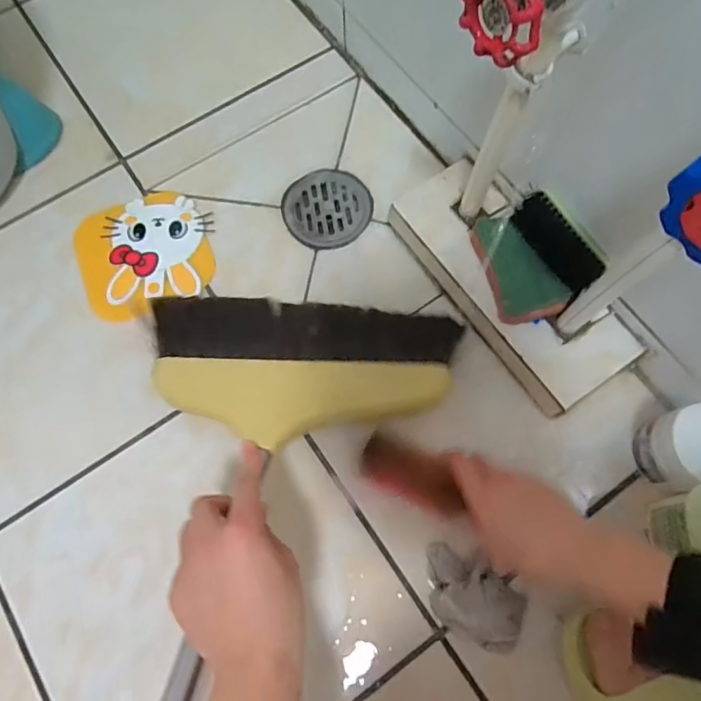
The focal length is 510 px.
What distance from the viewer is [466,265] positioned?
1.702ft

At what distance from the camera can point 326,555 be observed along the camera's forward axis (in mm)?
465

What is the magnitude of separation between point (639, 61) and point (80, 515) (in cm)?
58.1

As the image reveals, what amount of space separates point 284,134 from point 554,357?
1.372ft

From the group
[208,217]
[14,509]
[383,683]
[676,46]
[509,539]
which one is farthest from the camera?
[208,217]

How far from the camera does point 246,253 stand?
1.874 ft

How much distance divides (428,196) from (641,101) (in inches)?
8.92

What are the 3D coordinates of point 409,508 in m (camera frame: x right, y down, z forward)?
(0.056, 0.148, 0.476)

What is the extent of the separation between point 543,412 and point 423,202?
25.1 cm

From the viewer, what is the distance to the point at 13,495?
19.25 inches

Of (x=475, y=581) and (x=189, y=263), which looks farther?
(x=189, y=263)

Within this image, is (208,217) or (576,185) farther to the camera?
(208,217)

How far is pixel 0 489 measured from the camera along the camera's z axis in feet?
1.61

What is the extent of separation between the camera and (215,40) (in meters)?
0.66

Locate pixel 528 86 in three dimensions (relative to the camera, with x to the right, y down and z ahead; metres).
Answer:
(0.120, -0.177, 0.342)

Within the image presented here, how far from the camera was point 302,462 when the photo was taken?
49.3 cm

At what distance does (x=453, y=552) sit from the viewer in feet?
1.50

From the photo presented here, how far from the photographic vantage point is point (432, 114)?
1.851 feet

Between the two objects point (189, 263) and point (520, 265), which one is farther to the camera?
point (189, 263)

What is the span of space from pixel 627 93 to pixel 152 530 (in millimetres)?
531

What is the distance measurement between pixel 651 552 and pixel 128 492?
0.44 metres

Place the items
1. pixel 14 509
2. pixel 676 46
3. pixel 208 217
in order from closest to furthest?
pixel 676 46
pixel 14 509
pixel 208 217

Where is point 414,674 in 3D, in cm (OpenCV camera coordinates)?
(5.5, 27.9, 43.8)
